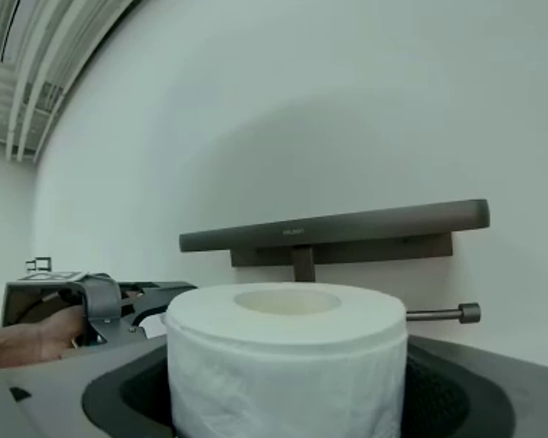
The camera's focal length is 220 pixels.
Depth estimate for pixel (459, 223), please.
11.7 centimeters
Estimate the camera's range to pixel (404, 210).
13.5 centimeters
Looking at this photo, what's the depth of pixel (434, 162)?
21.6 centimeters
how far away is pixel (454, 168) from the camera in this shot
20.4 centimeters
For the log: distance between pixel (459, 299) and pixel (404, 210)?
15.6 centimeters
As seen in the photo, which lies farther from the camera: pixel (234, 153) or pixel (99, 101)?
pixel (99, 101)
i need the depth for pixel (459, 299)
18.5 centimeters
